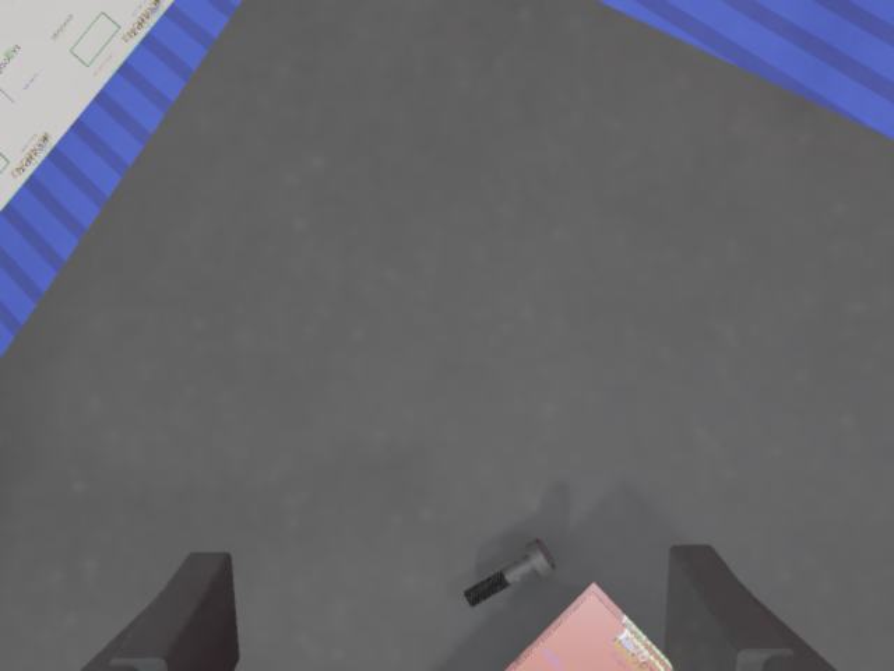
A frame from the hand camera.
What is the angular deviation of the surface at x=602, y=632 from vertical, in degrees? 90
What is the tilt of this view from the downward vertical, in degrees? 16
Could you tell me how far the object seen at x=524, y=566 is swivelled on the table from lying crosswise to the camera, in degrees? 31
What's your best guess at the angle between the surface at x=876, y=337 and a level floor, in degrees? 0
